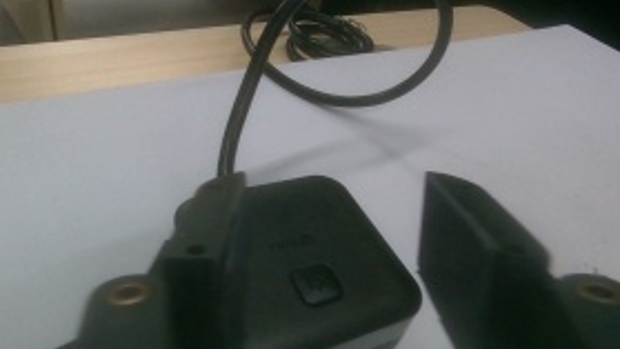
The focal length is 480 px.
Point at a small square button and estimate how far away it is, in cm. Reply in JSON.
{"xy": [316, 283], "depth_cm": 13.0}
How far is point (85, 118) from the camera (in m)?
0.254
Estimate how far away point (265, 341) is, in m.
0.118
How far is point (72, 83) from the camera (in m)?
0.312
